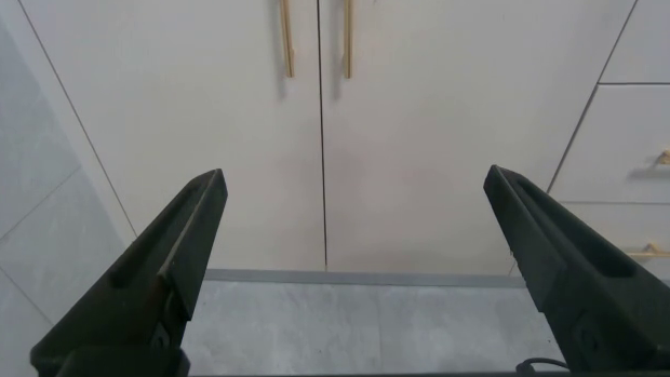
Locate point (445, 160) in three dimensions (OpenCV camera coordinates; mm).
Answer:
(183, -46, 588)

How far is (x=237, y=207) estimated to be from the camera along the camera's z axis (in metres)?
0.661

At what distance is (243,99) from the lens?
20.91 inches

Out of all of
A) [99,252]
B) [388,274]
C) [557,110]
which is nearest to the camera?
[557,110]

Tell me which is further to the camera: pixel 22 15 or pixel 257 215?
pixel 257 215

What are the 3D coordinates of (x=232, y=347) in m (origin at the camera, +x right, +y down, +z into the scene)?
(-0.217, 0.336, 0.732)

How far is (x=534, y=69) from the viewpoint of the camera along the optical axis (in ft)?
1.616

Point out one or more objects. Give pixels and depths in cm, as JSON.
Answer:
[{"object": "cabinet doors", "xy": [329, 136], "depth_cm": 56.6}]

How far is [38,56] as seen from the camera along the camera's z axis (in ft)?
1.643

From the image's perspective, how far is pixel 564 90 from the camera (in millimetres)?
509

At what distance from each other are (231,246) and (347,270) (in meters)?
0.251

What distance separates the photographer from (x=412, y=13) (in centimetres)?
45.4

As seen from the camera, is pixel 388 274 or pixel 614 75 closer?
pixel 614 75

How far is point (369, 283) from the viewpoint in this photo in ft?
2.798

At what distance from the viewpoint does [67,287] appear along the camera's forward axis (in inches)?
23.23

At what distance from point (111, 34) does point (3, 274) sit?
1.221 feet

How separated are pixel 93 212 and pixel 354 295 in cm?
57.1

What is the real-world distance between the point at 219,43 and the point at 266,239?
14.91 inches
